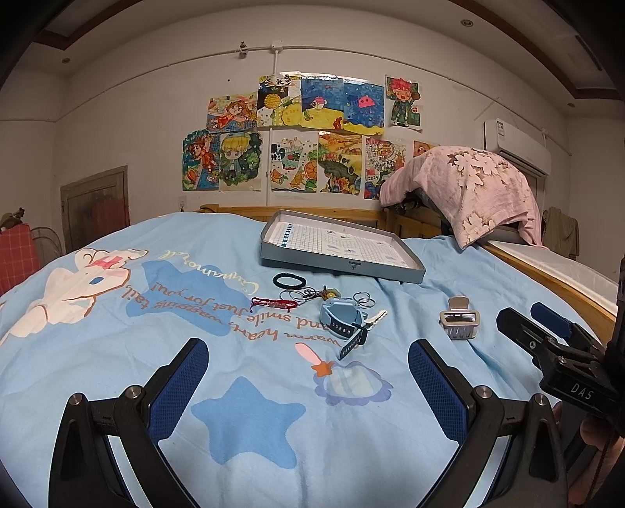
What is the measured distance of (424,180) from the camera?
77.1 cm

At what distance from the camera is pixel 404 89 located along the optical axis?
3.579 feet

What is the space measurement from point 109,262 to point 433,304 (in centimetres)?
56.7

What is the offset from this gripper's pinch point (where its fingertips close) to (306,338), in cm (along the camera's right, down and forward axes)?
(-0.3, 4.2, 14.3)

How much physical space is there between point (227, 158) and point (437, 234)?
1169 mm

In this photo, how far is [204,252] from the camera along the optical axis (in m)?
0.429

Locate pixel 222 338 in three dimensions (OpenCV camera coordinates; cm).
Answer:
(-9.7, 7.3, 25.0)

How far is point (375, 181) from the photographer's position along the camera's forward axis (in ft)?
4.278

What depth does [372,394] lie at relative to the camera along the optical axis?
0.596ft

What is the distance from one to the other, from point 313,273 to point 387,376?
0.284m

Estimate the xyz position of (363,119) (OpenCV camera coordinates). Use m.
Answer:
(0.315, -0.887, 1.170)

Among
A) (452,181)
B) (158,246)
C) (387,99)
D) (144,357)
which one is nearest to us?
(144,357)

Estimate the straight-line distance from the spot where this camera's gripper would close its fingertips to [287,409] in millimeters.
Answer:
85

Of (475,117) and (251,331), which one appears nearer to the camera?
(251,331)

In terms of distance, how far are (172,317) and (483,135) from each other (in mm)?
1972

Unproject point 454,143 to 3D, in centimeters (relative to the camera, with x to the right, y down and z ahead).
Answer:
(95.3, -84.6, 121.2)

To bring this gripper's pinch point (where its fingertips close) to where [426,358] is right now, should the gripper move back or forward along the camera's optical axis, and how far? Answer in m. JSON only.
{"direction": "back", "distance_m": 0.041}

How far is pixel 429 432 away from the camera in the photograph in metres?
0.143

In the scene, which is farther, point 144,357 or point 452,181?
point 452,181

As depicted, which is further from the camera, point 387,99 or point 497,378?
point 387,99

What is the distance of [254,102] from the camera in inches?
43.74

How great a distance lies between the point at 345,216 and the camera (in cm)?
133.0

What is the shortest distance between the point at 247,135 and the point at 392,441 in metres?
1.444

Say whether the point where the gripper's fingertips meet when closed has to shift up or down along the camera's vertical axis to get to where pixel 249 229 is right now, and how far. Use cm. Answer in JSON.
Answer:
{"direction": "up", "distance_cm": 13.6}

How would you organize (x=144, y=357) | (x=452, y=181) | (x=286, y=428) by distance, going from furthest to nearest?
(x=452, y=181) → (x=144, y=357) → (x=286, y=428)

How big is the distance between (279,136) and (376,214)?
0.717 metres

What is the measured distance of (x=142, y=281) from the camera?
289 millimetres
